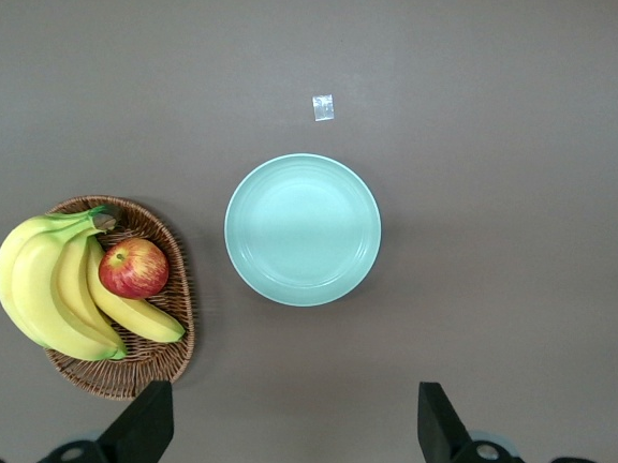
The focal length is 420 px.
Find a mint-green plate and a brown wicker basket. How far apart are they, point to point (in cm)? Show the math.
Mint-green plate: pixel (302, 221), depth ≈ 54.5 cm
Brown wicker basket: pixel (122, 378), depth ≈ 57.1 cm
Offset across the image ≈ 33.1 cm
Depth offset = 57.1 − 54.5 = 2.6 cm
Distance = √(offset across the image² + depth offset²) = √(33.1² + 2.6²) = 33.2 cm
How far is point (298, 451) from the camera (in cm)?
61.6
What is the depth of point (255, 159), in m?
0.534
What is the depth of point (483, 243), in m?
0.556
